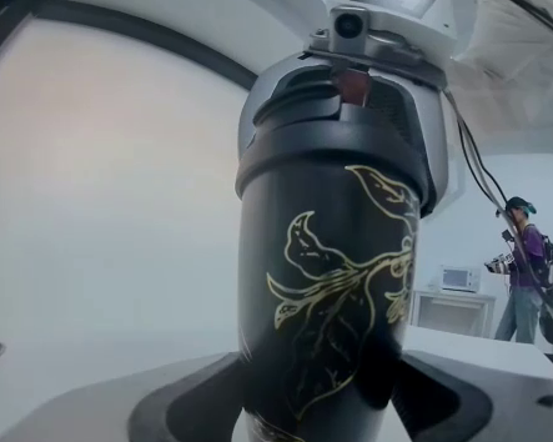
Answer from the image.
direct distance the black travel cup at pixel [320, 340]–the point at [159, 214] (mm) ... 727
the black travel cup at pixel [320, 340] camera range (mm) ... 64
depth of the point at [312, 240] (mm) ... 72
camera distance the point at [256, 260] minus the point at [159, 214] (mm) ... -560
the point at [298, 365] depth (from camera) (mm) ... 65
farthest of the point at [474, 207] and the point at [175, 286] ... point at [474, 207]
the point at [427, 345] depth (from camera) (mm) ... 271
